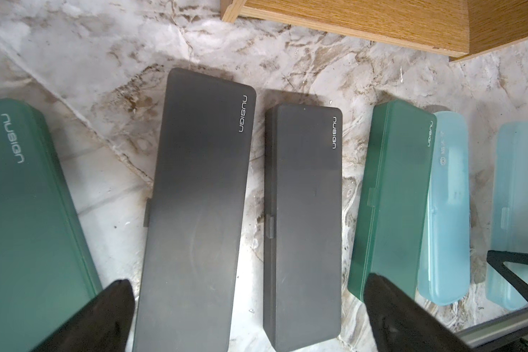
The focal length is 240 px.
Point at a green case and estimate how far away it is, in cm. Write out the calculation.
Pixel: (390, 220)
Endpoints: (360, 197), (425, 207)
Apparent size = √((425 − 360)² + (207 − 197)²) = 66 px
Real size ≈ 7.4 cm
Distance from the camera = focal length × real size ÷ apparent size = 240 × 7.4 ÷ 66 = 26.9 cm
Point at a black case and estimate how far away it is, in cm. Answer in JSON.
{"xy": [302, 244], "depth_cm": 20.6}
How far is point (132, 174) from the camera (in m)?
0.184
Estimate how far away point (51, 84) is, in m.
0.166
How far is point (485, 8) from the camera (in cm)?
28.3
